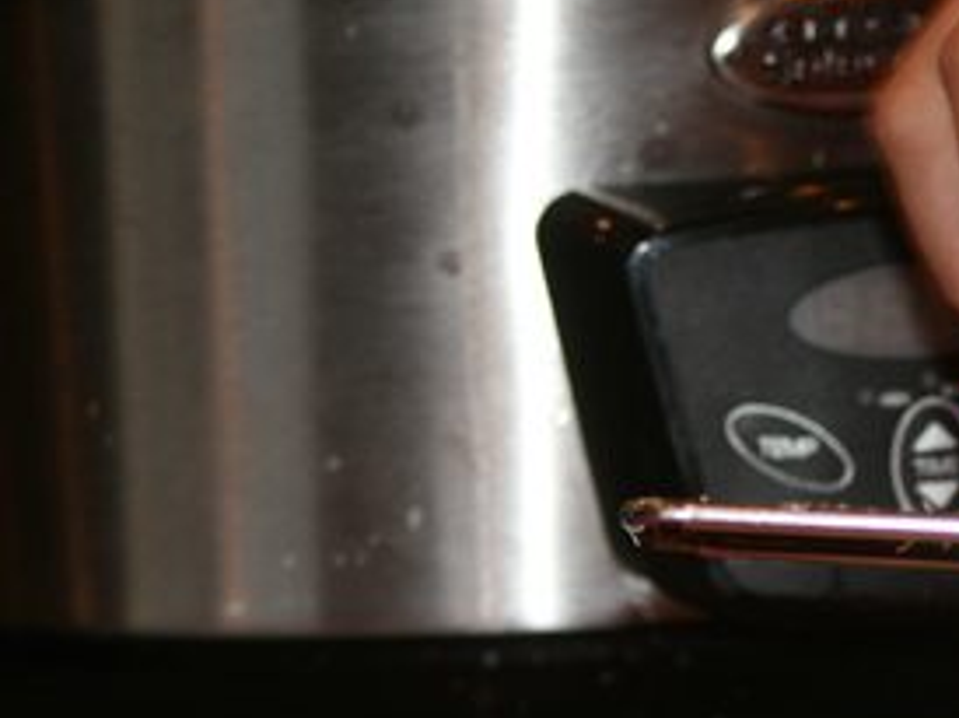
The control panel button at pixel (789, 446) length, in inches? 1.0in
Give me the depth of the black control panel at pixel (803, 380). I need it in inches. 37.6in
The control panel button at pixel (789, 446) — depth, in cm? 95.3cm
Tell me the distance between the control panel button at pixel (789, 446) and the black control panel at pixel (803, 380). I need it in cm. 1.3cm
